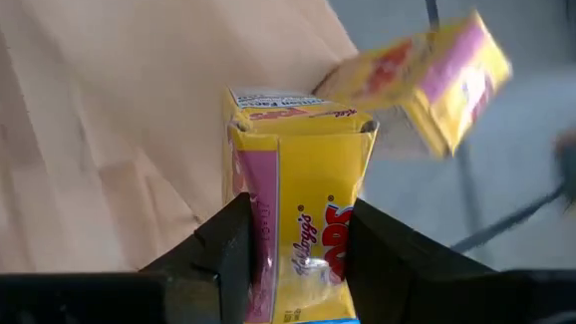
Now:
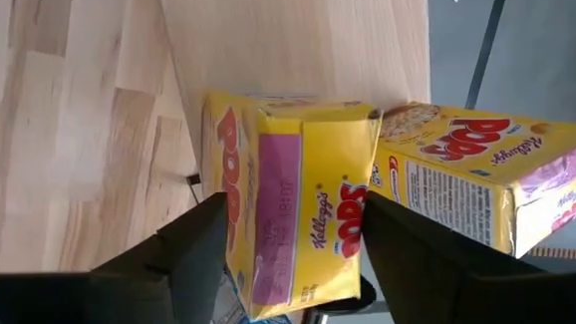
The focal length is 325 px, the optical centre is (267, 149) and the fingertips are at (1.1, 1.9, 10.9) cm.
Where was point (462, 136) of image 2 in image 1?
[381, 71]
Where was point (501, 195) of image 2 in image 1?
[412, 107]
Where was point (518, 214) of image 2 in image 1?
[432, 115]
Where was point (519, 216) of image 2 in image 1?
[433, 115]
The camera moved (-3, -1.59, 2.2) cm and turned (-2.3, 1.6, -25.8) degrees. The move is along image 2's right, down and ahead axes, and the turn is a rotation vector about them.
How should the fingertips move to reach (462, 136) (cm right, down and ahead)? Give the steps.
Match in image 1: (381, 71)
Lens distortion: small
With the camera's turn undone = (381, 71) rotated by (2.3, -1.6, 25.8) degrees = (397, 114)
Parallax in x = 397 - 462 = -65 px
Pixels from centre = 397 - 267 = 130 px
Depth = (focal length · move right - pixels from centre · move ahead) / parallax = (325 · (-3) - 130 · 2.2) / (-65) = (-975 - 286) / (-65) = -1261 / (-65) = 19.4 cm
Right of the camera ≈ 11.8 cm
Down from the camera ≈ -0.8 cm
From the fingertips = (right, down, depth) - fingertips = (11.8, -0.8, 19.4) - (1.1, 1.9, 10.9) = (10.7, -2.7, 8.5) cm
Between the fingers? no
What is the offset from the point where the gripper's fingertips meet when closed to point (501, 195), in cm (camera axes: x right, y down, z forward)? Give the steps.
Match in image 1: (412, 107)
Lens distortion: small
With the camera's turn undone = (412, 107) rotated by (2.3, -1.6, 25.8) degrees = (408, 159)
Parallax in x = 408 - 501 = -93 px
Pixels from centre = 408 - 267 = 141 px
Depth = (focal length · move right - pixels from centre · move ahead) / parallax = (325 · (-3) - 141 · 2.2) / (-93) = (-975 - 310.2) / (-93) = -1285.2 / (-93) = 13.8 cm
Right of the camera ≈ 10.1 cm
Down from the camera ≈ 2.0 cm
From the fingertips = (right, down, depth) - fingertips = (10.1, 2.0, 13.8) - (1.1, 1.9, 10.9) = (9.0, 0.1, 2.9) cm
Between the fingers? no
